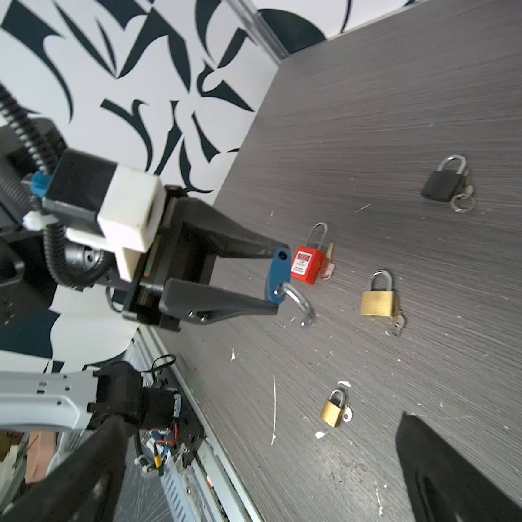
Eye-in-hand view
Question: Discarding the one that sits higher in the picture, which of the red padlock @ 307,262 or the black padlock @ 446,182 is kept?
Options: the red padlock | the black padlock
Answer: the red padlock

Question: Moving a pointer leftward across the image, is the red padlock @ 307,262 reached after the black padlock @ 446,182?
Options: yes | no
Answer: yes

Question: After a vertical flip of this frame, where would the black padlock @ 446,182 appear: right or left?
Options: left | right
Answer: right

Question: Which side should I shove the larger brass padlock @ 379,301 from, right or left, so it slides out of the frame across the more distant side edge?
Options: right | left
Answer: right

